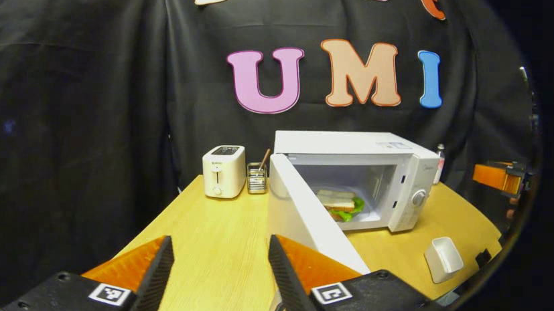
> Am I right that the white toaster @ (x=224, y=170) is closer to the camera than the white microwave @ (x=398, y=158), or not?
No
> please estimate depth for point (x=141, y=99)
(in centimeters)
Roughly 64.7 centimeters
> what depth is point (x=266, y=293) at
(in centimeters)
Roughly 31.4 centimeters
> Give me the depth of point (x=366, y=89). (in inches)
Roughly 30.3 inches
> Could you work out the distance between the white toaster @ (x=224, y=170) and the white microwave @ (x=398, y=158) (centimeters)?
Roughly 48.8 centimeters
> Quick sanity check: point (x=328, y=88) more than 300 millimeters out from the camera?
Yes
